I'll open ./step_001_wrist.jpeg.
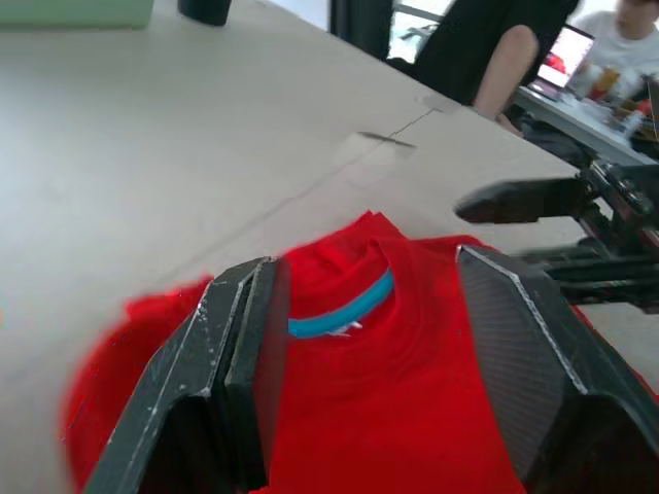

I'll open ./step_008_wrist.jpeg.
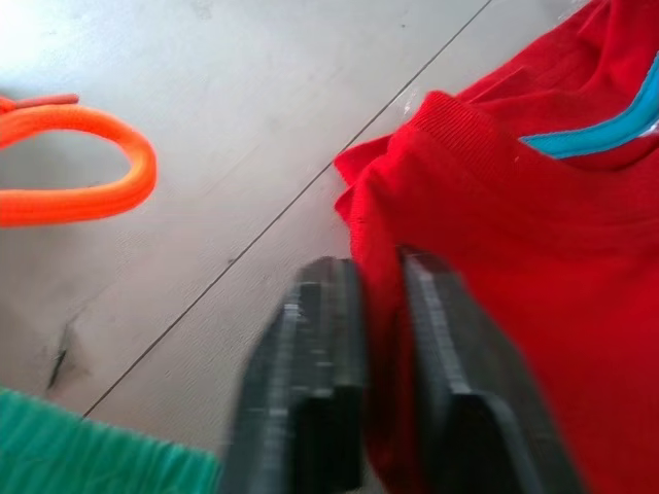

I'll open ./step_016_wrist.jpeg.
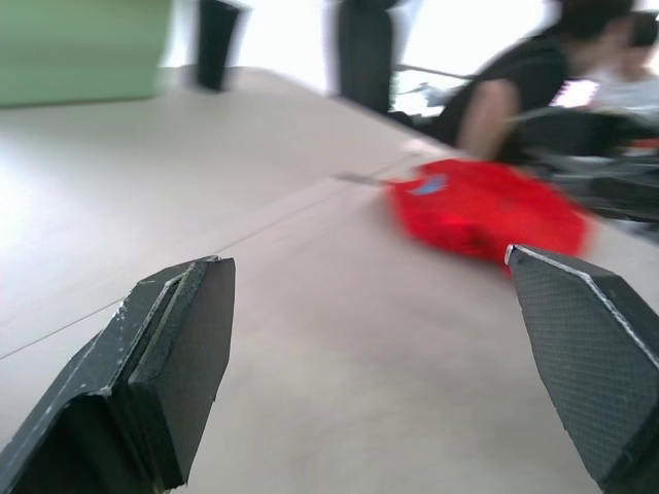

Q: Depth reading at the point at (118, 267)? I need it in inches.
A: 8.4 inches
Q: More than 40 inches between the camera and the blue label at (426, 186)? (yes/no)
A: no
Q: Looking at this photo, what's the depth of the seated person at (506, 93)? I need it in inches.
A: 33.1 inches
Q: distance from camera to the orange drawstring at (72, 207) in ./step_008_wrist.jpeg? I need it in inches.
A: 2.9 inches
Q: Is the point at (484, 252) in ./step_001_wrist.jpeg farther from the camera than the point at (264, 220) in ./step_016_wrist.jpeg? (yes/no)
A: no
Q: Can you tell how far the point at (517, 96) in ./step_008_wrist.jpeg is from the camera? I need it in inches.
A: 5.1 inches
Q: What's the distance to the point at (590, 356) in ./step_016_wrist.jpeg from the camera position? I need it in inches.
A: 2.7 inches
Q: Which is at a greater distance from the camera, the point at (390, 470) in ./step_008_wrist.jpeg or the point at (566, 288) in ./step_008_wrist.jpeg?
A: the point at (566, 288) in ./step_008_wrist.jpeg
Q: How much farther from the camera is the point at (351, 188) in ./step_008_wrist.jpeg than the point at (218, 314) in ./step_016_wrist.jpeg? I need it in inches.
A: 1.1 inches
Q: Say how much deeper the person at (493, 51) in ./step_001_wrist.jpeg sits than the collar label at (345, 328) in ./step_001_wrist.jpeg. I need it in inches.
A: 28.0 inches
